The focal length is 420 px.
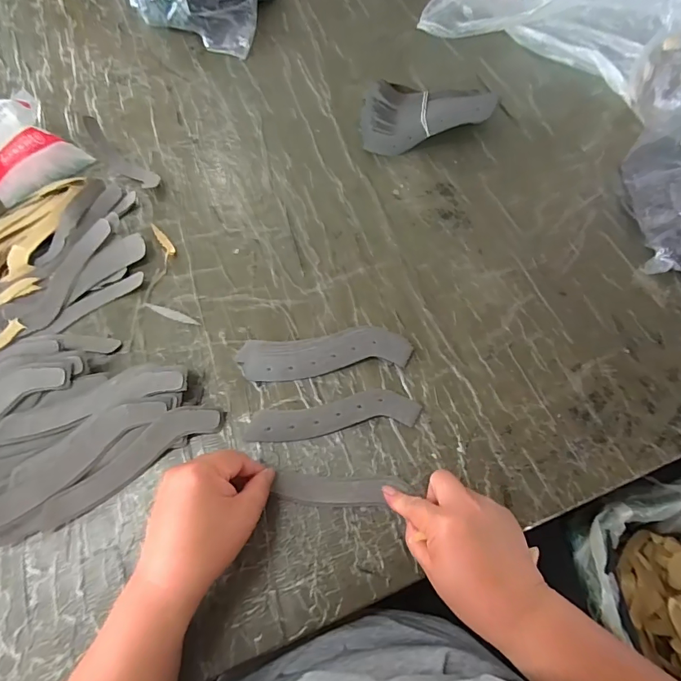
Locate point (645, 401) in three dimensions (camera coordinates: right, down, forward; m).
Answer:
(0.307, 0.061, 0.422)

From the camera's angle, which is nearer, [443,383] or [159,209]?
[443,383]

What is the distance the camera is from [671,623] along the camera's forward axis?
1.829ft

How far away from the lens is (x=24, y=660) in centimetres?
32.4

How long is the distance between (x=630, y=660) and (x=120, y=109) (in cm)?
79.0

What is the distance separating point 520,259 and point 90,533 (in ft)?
1.705

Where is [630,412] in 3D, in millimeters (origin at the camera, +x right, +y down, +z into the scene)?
(289, 72, 417)

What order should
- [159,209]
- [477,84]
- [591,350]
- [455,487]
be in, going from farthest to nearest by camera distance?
[477,84], [159,209], [591,350], [455,487]

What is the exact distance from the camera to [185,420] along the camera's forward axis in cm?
38.9

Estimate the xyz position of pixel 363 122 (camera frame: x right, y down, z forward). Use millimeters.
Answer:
(31, -289, 552)

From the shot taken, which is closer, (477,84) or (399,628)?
(399,628)

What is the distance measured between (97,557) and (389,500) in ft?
0.830

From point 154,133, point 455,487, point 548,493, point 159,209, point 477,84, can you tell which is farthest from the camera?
point 477,84

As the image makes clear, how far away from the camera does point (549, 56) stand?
2.098 ft

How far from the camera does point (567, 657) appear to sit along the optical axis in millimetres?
274

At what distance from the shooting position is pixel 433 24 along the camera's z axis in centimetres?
61.4

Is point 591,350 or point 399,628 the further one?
point 591,350

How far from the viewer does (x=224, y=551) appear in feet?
1.004

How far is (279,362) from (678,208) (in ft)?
1.549

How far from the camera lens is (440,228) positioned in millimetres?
513

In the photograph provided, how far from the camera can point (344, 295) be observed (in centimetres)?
47.0

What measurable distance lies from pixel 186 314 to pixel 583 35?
2.292 ft

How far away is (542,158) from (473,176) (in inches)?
3.84
